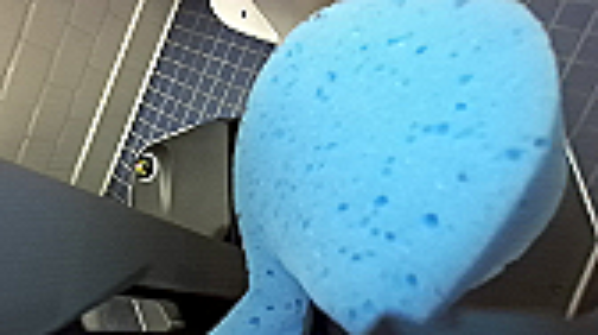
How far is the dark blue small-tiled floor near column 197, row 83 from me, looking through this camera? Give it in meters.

Roughly 0.851 meters from the viewpoint.

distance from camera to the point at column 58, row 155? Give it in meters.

Depth: 0.879 meters.

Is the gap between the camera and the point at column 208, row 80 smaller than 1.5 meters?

Yes

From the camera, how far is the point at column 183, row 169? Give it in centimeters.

The depth is 55.6 centimeters.

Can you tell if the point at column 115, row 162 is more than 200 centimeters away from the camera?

No

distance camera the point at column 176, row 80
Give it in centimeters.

Roughly 88.0 centimeters from the viewpoint.

